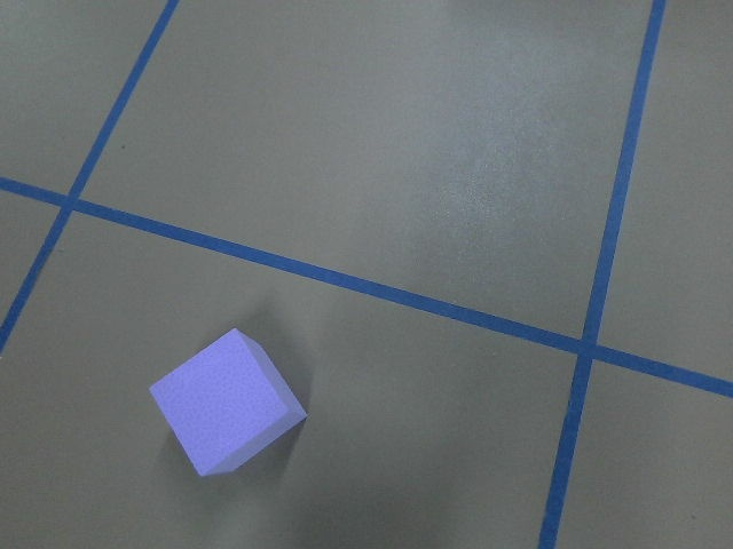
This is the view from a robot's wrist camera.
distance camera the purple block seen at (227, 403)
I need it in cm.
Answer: Around 30.2 centimeters.
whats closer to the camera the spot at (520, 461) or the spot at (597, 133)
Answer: The spot at (520, 461).
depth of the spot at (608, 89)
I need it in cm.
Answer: Around 41.1 centimeters.
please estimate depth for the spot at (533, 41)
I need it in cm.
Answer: Around 42.8 centimeters.
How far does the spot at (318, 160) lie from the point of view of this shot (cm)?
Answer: Around 41.1 centimeters.
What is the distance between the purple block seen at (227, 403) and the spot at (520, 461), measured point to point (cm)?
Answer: Around 18.9 centimeters.
